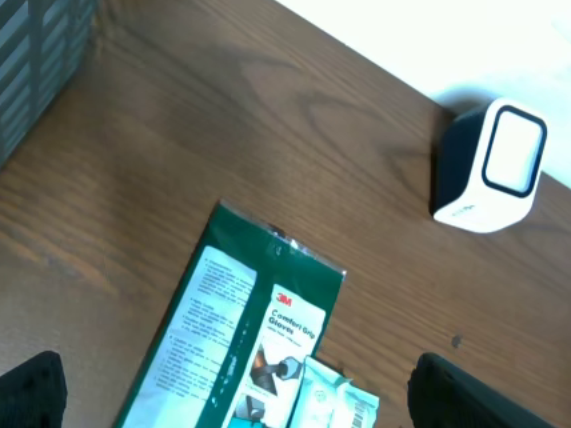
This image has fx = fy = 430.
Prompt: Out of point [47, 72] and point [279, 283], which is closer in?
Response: point [47, 72]

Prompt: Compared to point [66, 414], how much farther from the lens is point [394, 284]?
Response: 6.5 inches

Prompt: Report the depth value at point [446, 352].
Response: 18.4 inches

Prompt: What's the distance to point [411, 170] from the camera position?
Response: 20.0 inches

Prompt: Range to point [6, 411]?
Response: 2.7 inches

